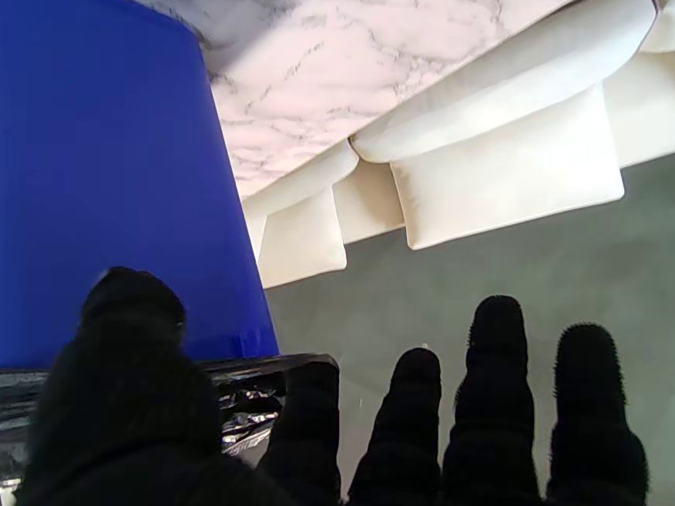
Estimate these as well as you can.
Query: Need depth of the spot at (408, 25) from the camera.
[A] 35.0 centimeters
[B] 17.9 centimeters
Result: A
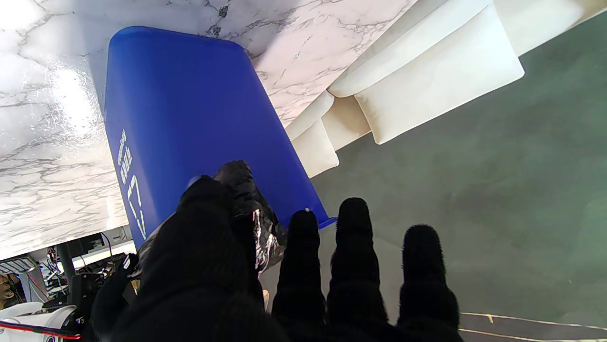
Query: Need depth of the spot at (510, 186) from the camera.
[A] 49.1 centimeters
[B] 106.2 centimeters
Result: A
